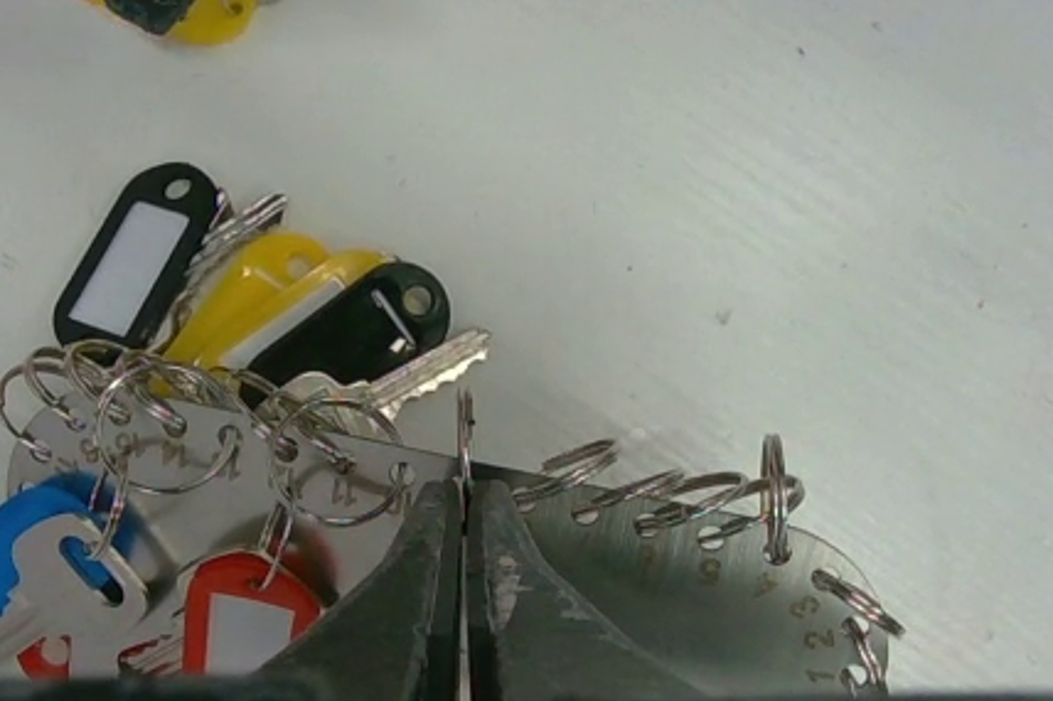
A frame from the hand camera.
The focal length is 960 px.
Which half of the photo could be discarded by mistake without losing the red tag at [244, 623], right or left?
Right.
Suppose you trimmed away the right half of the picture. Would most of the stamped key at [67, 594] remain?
Yes.
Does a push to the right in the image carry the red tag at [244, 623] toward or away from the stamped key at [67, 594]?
Away from.
